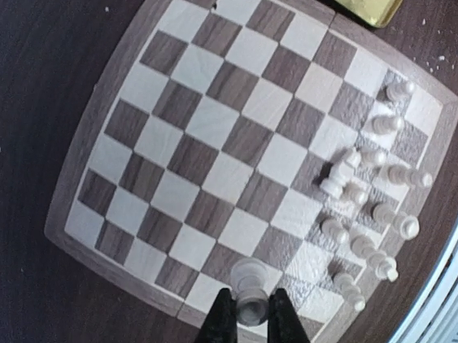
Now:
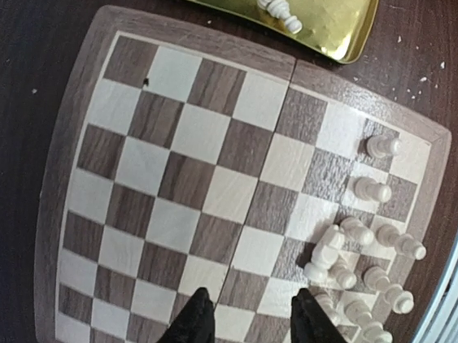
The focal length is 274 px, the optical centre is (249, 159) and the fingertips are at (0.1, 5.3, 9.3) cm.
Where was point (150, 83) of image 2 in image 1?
[217, 7]
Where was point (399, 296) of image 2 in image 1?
[405, 219]
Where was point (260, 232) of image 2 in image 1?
[288, 141]
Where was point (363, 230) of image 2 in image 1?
[378, 152]
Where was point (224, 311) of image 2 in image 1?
[239, 216]
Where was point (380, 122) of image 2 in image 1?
[400, 74]
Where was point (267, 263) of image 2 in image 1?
[288, 173]
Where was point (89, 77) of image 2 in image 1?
out of view
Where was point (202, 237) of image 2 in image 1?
[236, 137]
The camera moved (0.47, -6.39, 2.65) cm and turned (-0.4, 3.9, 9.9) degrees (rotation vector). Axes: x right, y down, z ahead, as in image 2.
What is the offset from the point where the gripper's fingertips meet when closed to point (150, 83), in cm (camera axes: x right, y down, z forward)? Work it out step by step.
Match in image 1: (217, 7)
Lens distortion: too large to triangulate
Estimated depth: about 15.9 cm
Right of the camera: about -6.2 cm
Down from the camera: about -4.7 cm
Offset = (right, down, depth) - fingertips = (-6.2, -4.7, 15.9) - (0.1, 5.3, 9.3) = (-6.3, -10.0, 6.6) cm
Between the fingers? no
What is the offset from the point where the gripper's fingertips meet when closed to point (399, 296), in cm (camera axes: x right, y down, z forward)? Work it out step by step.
Match in image 1: (405, 219)
Lens distortion: too large to triangulate
Estimated depth: about 13.7 cm
Right of the camera: about 9.2 cm
Down from the camera: about 8.4 cm
Offset = (right, down, depth) - fingertips = (9.2, 8.4, 13.7) - (0.1, 5.3, 9.3) = (9.1, 3.1, 4.4) cm
Between the fingers? no
